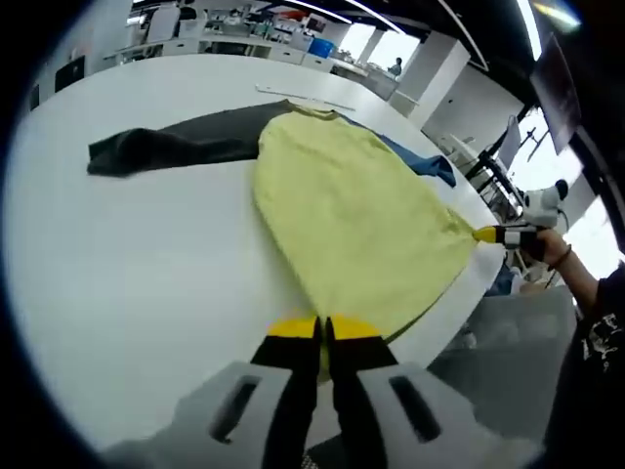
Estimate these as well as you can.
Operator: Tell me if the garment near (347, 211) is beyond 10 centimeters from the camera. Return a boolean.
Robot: True
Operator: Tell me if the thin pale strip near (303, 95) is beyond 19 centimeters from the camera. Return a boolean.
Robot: True
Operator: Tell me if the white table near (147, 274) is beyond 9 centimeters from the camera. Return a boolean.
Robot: True
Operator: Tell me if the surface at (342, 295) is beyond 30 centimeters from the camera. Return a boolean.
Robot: False
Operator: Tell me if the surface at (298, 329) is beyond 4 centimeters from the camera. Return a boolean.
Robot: True
